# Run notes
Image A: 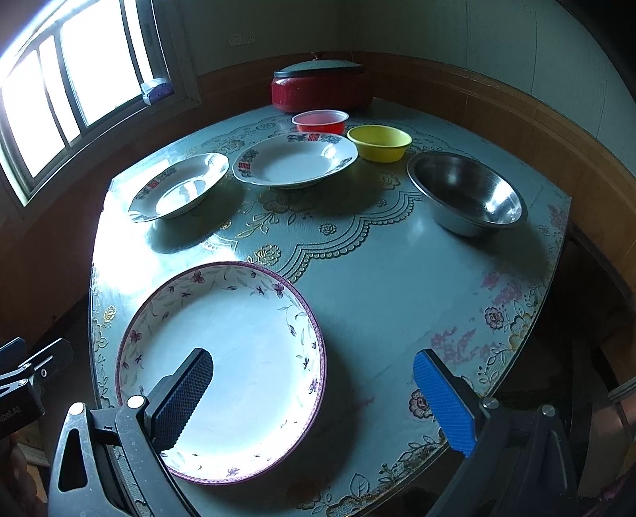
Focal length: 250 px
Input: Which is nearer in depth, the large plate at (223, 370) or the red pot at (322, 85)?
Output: The large plate.
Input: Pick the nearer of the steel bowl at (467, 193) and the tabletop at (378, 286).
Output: The tabletop.
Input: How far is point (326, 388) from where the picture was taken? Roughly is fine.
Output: 189 millimeters.
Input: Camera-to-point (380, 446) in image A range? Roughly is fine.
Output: 154 millimeters.
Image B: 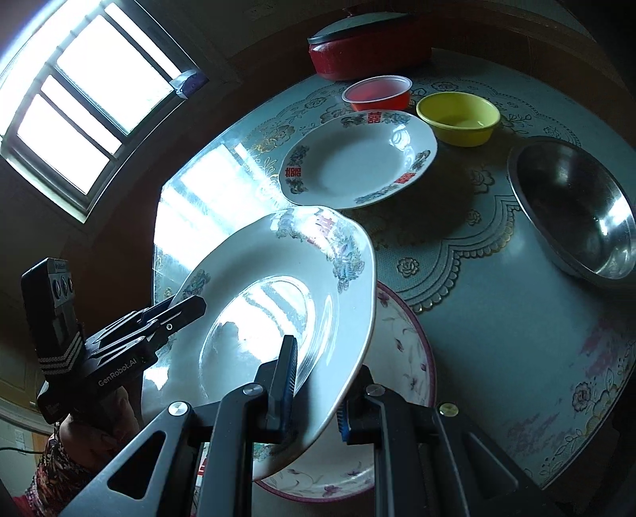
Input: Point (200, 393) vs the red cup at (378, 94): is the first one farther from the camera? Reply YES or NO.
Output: NO.
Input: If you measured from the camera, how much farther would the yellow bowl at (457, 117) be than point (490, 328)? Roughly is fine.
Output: 98 millimeters.
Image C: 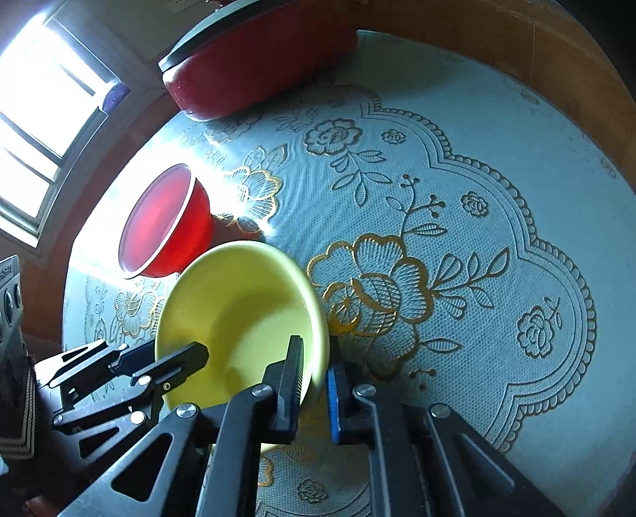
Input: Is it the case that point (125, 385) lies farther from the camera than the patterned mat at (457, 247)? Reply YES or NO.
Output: YES.
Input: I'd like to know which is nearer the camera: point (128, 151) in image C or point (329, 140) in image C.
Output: Point (329, 140) in image C.
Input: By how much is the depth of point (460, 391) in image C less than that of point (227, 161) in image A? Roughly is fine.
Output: 265 millimeters.
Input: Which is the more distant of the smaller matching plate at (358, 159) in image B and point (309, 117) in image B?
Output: Point (309, 117) in image B.
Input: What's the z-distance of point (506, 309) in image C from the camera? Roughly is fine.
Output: 112 millimeters.
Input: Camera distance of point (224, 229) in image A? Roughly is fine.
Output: 319 millimeters.
